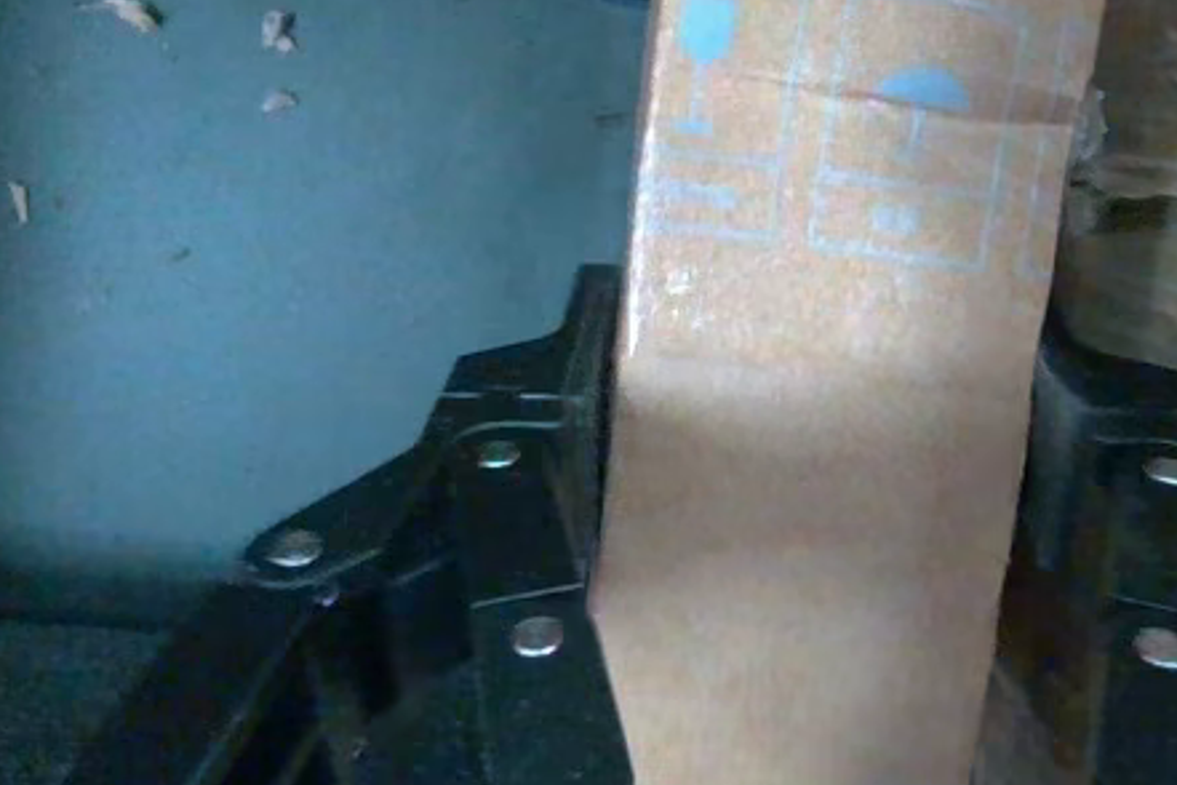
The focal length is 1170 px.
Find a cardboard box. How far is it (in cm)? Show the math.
Location: (858, 353)
Opposite edges: (627, 272), (1035, 337)
Span in pixels = √((1035 − 627)² + (337 − 272)²) = 413 px
Real span ≈ 4.8 cm
Depth = focal length × real span ÷ span in pixels = 1170 × 4.8 ÷ 413 = 13.6 cm
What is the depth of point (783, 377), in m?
0.134
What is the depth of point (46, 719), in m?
0.254
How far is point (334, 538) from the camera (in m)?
0.106
